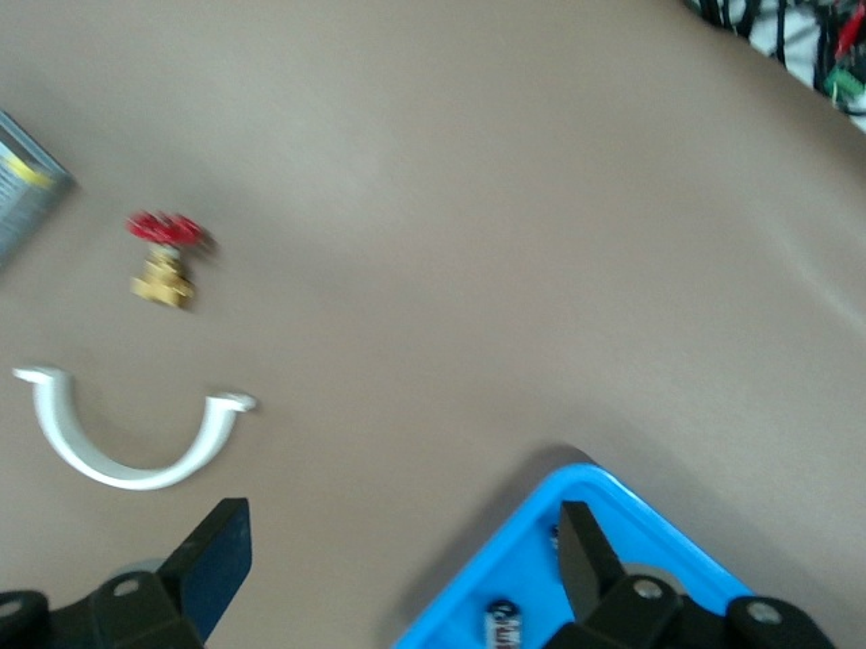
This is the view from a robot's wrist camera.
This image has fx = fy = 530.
The white clamp at (x=52, y=384) lies ahead of the gripper tips, along the gripper axis, by 28.6 cm.
The electrolytic capacitor at (x=504, y=625) sits 43.0 cm from the camera.
Measured sideways from the fingers, the position of the electrolytic capacitor at (x=504, y=625) is 6.5 cm right.
Centering the tool tip on the white clamp at (x=52, y=384) calls for a sideways translation of 32.5 cm left.
